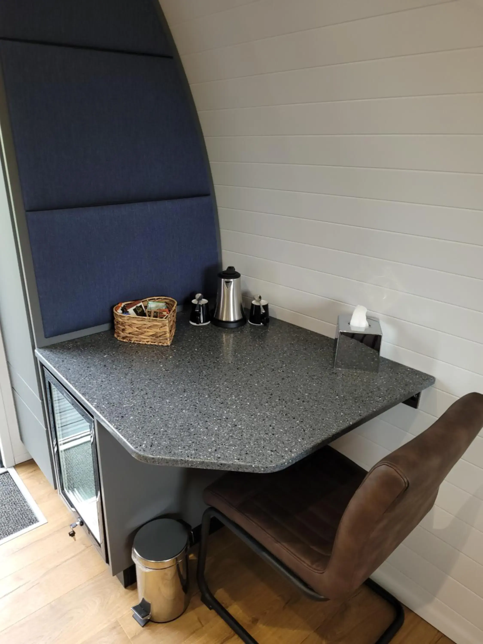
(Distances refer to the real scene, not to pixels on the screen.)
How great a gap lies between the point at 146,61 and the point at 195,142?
321 mm

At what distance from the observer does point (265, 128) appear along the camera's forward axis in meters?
1.54

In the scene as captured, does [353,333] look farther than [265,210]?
No

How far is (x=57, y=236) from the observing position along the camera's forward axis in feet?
4.87

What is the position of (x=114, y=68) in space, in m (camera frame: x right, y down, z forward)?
(-0.42, -0.83, 1.51)

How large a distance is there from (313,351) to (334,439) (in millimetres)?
468

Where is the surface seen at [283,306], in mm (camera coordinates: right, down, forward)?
(167, -61, 1823)

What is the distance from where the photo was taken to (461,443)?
1.03 meters

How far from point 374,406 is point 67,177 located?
3.87ft

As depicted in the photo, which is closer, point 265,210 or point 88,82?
point 88,82

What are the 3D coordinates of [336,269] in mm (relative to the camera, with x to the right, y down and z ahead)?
(325, -178, 1582)

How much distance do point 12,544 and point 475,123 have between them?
205 centimetres

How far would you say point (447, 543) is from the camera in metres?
1.45

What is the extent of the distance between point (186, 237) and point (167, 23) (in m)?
0.73

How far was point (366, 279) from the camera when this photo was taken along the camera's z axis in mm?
1496

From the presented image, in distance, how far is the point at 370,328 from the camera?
145 cm

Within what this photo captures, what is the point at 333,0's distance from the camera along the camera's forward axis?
112cm

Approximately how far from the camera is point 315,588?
1.11 m

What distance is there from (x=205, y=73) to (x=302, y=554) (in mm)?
1522

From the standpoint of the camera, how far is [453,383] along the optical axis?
1343 mm

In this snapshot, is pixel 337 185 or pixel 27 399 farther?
pixel 27 399
